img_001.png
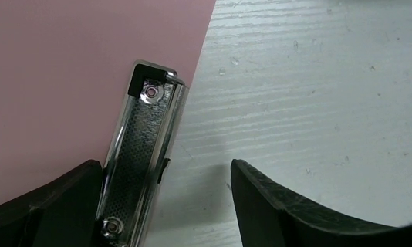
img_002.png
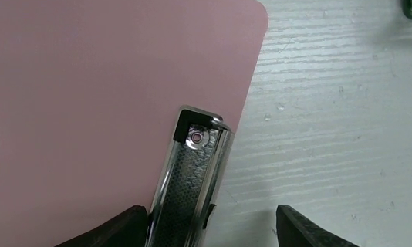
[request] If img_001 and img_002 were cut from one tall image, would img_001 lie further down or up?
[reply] down
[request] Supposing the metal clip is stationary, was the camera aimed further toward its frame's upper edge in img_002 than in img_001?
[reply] yes
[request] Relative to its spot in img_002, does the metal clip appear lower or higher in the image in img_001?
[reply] higher
